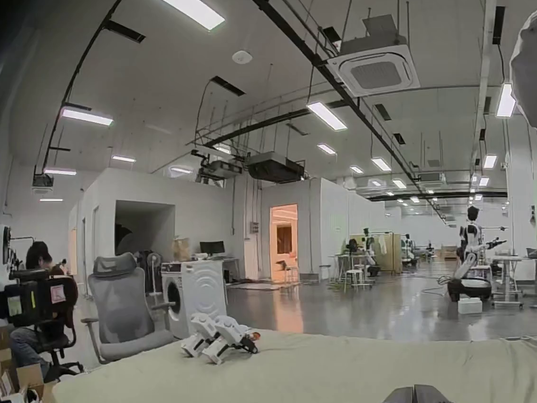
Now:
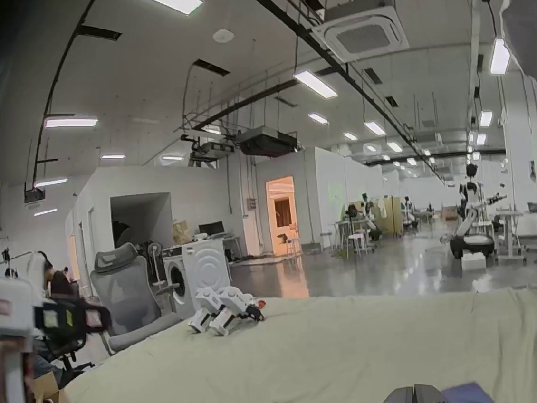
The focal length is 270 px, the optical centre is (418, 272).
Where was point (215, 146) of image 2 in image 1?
[224, 165]
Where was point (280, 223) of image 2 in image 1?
[280, 250]
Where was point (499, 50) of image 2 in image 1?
[507, 94]
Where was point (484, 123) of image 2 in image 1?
[487, 166]
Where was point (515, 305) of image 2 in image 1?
[508, 358]
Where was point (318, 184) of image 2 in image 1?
[321, 215]
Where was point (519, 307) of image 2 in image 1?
[512, 361]
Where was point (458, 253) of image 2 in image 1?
[455, 296]
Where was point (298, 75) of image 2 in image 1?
[311, 105]
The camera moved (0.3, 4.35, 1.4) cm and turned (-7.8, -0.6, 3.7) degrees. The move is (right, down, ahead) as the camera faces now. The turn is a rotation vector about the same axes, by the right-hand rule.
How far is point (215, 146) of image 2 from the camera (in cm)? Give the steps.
Same point in image 1: (224, 165)
Lens distortion: too large to triangulate
Depth by eye ≈ 568.6 cm
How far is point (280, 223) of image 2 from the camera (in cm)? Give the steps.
Same point in image 1: (280, 250)
Lens distortion: too large to triangulate
Depth by eye ≈ 730.8 cm
